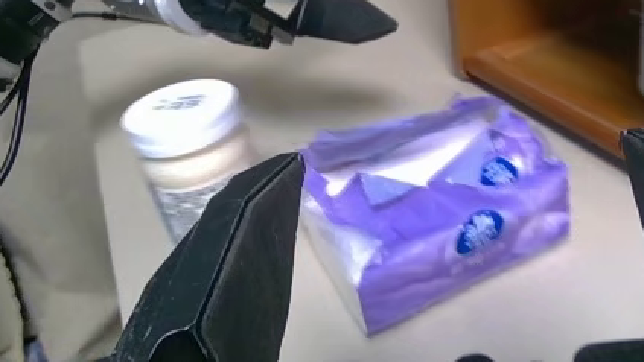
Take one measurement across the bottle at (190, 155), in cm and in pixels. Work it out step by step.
Real span ≈ 5.1 cm
Opposite edges: (147, 175), (245, 131)
Span in pixels = √((245 − 147)² + (175 − 131)²) = 107 px
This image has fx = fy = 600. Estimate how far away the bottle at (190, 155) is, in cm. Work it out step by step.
Depth = focal length × real span / span in pixels = 600 × 5.1 / 107 = 28.6 cm
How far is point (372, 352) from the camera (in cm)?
25.4
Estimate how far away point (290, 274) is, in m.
0.10
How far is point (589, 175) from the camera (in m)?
0.36
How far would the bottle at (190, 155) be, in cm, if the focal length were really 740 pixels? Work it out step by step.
Depth = focal length × real span / span in pixels = 740 × 5.1 / 107 = 35.3 cm
